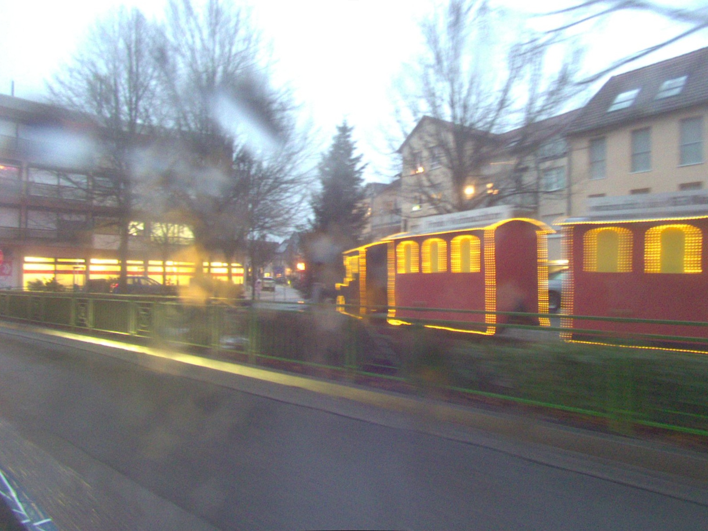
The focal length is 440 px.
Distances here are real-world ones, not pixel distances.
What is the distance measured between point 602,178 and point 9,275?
37411 mm

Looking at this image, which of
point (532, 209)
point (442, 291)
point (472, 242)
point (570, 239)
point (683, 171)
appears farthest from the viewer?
point (532, 209)

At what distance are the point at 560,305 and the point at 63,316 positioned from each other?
12.0 m

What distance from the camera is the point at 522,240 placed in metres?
8.34

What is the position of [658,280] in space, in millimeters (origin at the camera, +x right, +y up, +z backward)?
(4474, -214, -6452)

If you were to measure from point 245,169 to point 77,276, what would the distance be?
24.9 meters

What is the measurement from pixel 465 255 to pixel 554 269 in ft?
5.40

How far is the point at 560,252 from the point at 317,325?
4.14 m

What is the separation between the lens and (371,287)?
438 inches

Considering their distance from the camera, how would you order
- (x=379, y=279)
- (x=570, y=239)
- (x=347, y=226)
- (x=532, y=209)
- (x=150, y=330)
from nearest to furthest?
(x=570, y=239)
(x=150, y=330)
(x=379, y=279)
(x=347, y=226)
(x=532, y=209)

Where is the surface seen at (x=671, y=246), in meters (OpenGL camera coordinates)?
(4.62, 0.27, -6.39)

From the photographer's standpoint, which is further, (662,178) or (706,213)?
(662,178)

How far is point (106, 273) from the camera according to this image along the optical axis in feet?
112

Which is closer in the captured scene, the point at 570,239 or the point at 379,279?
the point at 570,239

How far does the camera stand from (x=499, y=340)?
28.0 feet

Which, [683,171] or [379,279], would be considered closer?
[379,279]

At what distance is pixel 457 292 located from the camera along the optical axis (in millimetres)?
8531

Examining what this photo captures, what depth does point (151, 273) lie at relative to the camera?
3578 cm

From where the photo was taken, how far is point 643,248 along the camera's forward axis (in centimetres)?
659

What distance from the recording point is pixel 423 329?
10.7 metres

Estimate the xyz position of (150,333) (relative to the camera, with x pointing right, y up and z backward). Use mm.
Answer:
(-4537, -1477, -9865)

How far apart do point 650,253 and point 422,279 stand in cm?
410

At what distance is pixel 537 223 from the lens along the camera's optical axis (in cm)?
853
